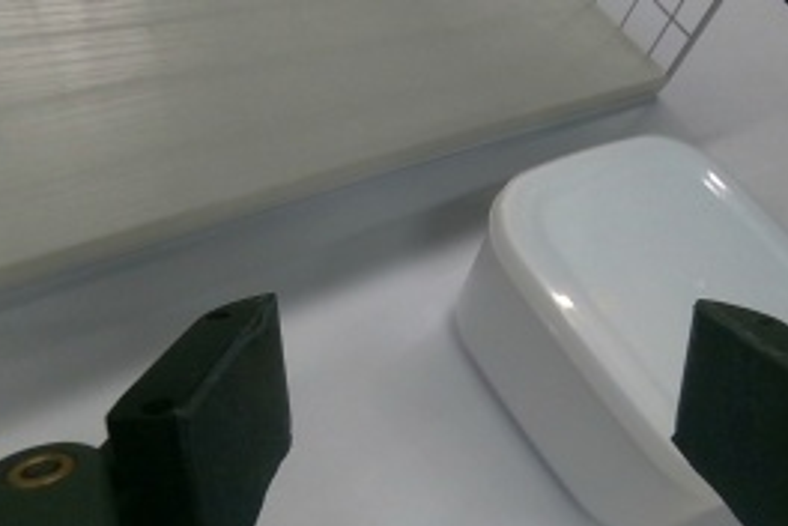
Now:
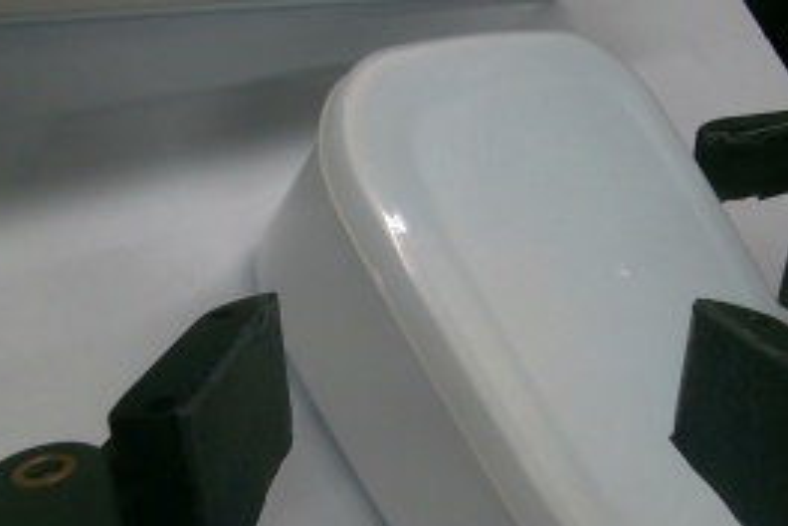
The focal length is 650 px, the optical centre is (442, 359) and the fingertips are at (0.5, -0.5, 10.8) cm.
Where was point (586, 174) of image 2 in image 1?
[674, 228]
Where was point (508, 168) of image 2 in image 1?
[615, 229]
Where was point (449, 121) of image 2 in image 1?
[570, 204]
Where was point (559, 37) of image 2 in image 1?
[647, 139]
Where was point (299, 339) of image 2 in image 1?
[488, 361]
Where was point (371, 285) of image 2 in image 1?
[537, 319]
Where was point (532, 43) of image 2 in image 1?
[627, 147]
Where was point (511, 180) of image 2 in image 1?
[617, 236]
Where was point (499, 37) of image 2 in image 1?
[602, 147]
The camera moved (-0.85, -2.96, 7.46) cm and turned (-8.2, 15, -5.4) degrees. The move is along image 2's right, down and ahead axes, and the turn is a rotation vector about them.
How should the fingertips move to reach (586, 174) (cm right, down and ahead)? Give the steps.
In image 1: (674, 228)
Lens distortion: small
Corrected for the turn = (674, 228) rotated by (8.2, -15, 5.4) degrees = (515, 153)
Parallax in x = 515 − 586 = -71 px
Pixels from centre = 515 − 442 = 73 px
Depth = (focal length × move right − pixels from centre × move ahead) ÷ parallax = (650 × (-0.85) − 73 × 7.46) ÷ (-71) = (-552.5 − 544.58) ÷ (-71) = -1097.08 ÷ (-71) = 15.5 cm
Right of the camera = (x − centre x) × depth ÷ focal length = (586 − 442) × 15.5 ÷ 650 = 3.4 cm
Down from the camera = (y − centre y) × depth ÷ focal length = (174 − 359) × 15.5 ÷ 650 = -4.4 cm
Offset = (right, down, depth) − fingertips = (3.4, -4.4, 15.5) − (0.5, -0.5, 10.8) = (2.9, -3.9, 4.7) cm
Between the fingers? no
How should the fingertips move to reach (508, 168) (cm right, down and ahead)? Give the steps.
In image 1: (615, 229)
Lens distortion: small
Corrected for the turn = (615, 229) rotated by (8.2, -15, 5.4) degrees = (460, 144)
Parallax in x = 460 − 508 = -48 px
Pixels from centre = 460 − 442 = 18 px
Depth = (focal length × move right − pixels from centre × move ahead) ÷ parallax = (650 × (-0.85) − 18 × 7.46) ÷ (-48) = (-552.5 − 134.28) ÷ (-48) = -686.78 ÷ (-48) = 14.3 cm
Right of the camera = (x − centre x) × depth ÷ focal length = (508 − 442) × 14.3 ÷ 650 = 1.5 cm
Down from the camera = (y − centre y) × depth ÷ focal length = (168 − 359) × 14.3 ÷ 650 = -4.2 cm
Offset = (right, down, depth) − fingertips = (1.5, -4.2, 14.3) − (0.5, -0.5, 10.8) = (1.0, -3.7, 3.5) cm
Between the fingers? no
